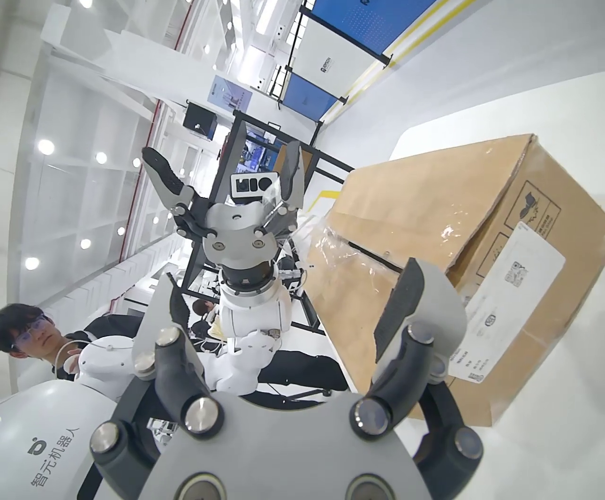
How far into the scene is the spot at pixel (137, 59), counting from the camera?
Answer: 3123 millimetres
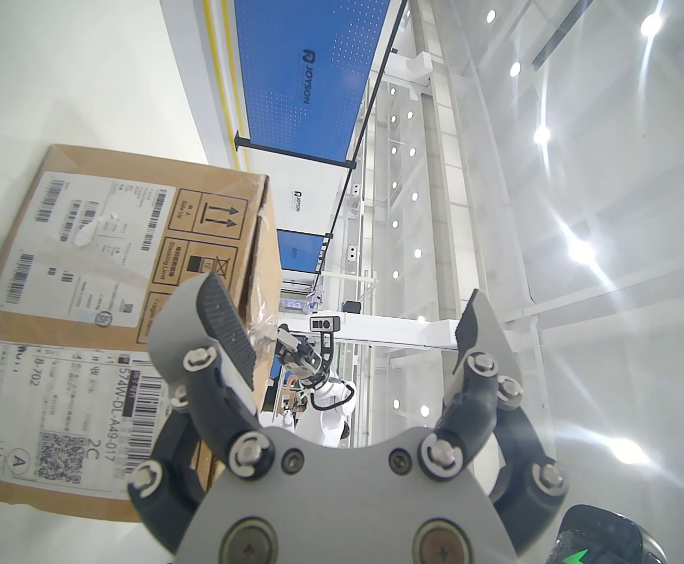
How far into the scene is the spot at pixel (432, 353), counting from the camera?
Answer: 6948 millimetres
